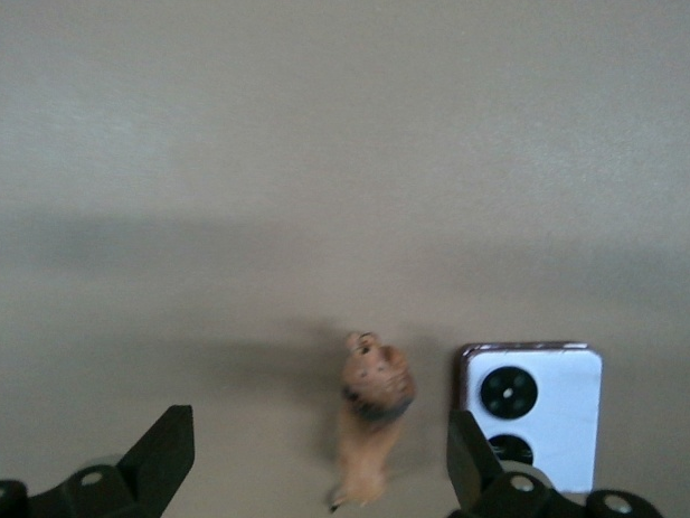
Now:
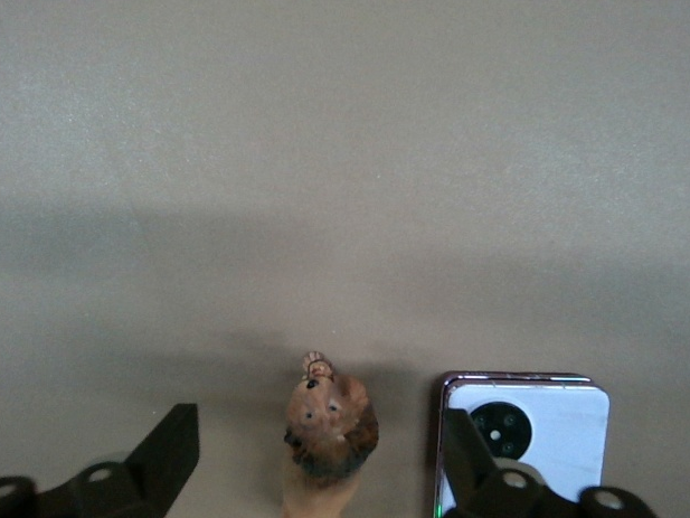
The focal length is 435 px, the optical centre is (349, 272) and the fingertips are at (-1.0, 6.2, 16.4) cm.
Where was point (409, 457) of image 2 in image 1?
[438, 414]
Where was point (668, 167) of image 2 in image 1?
[644, 166]
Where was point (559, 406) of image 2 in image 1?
[560, 368]
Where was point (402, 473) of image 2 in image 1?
[432, 430]
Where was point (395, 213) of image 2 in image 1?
[418, 215]
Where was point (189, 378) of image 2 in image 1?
[250, 359]
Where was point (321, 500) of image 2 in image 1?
[372, 444]
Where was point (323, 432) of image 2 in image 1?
[375, 386]
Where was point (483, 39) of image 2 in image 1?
[484, 69]
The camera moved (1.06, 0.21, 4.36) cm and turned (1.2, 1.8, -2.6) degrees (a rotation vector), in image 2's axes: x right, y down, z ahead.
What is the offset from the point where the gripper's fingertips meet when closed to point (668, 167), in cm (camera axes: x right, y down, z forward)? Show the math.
Same point in image 1: (644, 166)
Lens distortion: small
Without the rotation = (644, 166) rotated by (-1.2, -1.8, 2.6) degrees = (627, 190)
Parallax in x = 627 - 668 = -41 px
Pixels from centre = 627 - 349 = 278 px
Depth = (focal length × move right - pixels from centre × move ahead) / parallax = (435 × 1.06 - 278 × 4.36) / (-41) = (461.1 - 1212.08) / (-41) = -750.98 / (-41) = 18.3 cm
Right of the camera ≈ 13.6 cm
Down from the camera ≈ -4.5 cm
Offset = (right, down, depth) - fingertips = (13.6, -4.5, 18.3) - (-1.0, 6.2, 16.4) = (14.6, -10.7, 1.9) cm
Would the fingertips close on that exact spot? no
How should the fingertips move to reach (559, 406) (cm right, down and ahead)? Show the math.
Same point in image 1: (560, 368)
Lens distortion: small
Without the rotation = (560, 368) rotated by (-1.2, -1.8, 2.6) degrees = (540, 385)
Parallax in y = 385 - 406 = -21 px
Pixels from centre = 385 - 272 = 113 px
Depth = (focal length × move down - pixels from centre × move ahead) / parallax = (435 × 0.21 - 113 × 4.36) / (-21) = (91.35 - 492.68) / (-21) = -401.33 / (-21) = 19.1 cm
Right of the camera = (x - centre x) × depth / focal length = (559 - 349) × 19.1 / 435 = 9.2 cm
Down from the camera = (y - centre y) × depth / focal length = (406 - 272) × 19.1 / 435 = 5.9 cm
Offset = (right, down, depth) - fingertips = (9.2, 5.9, 19.1) - (-1.0, 6.2, 16.4) = (10.2, -0.3, 2.7) cm
Would the fingertips close on that exact spot? no
